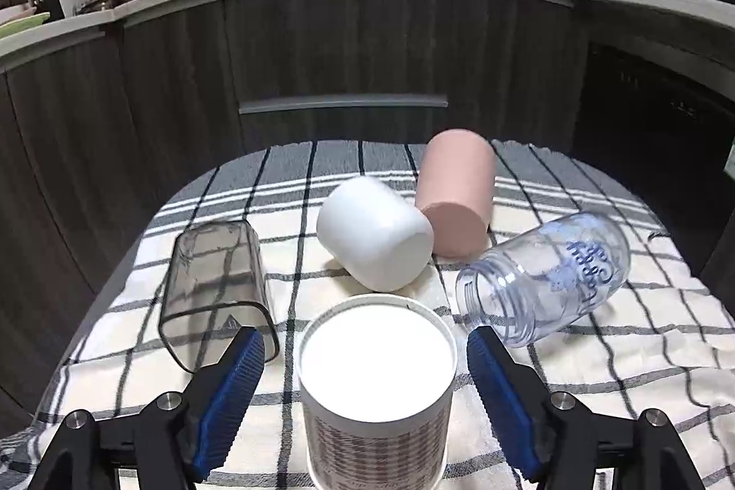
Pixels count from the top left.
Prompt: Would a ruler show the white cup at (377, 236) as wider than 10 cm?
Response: no

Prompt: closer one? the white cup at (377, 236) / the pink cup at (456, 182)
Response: white cup

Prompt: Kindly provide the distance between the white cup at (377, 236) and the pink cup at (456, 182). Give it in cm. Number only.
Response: 8.9

